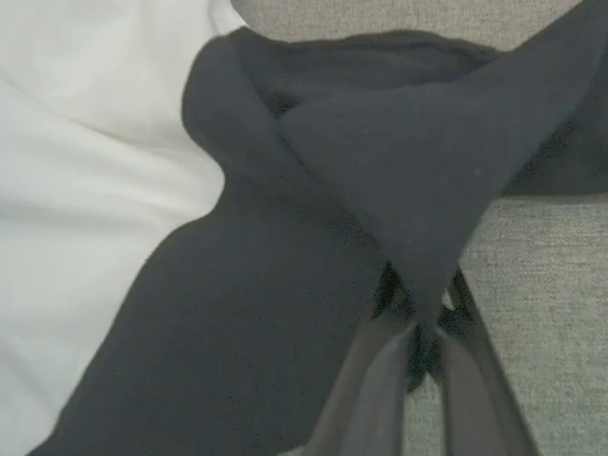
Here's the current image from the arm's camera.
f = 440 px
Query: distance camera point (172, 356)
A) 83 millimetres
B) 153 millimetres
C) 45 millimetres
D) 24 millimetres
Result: B) 153 millimetres
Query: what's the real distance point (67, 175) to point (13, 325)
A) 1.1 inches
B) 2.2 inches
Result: B) 2.2 inches
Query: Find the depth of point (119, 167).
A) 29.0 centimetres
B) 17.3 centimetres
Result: B) 17.3 centimetres
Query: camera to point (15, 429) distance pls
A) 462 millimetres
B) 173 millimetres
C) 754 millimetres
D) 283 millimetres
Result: B) 173 millimetres
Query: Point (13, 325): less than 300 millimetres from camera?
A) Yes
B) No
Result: A) Yes
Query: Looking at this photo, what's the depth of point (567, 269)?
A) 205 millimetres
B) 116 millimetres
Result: B) 116 millimetres
